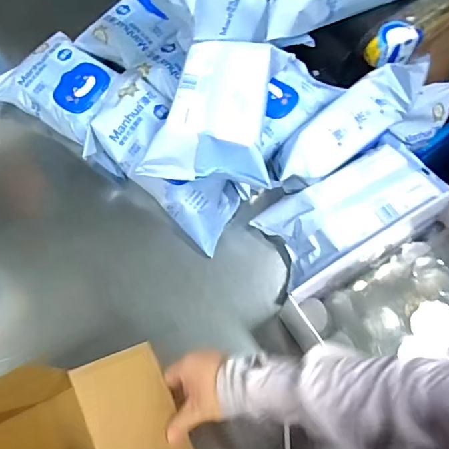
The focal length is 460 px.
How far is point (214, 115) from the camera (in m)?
0.54
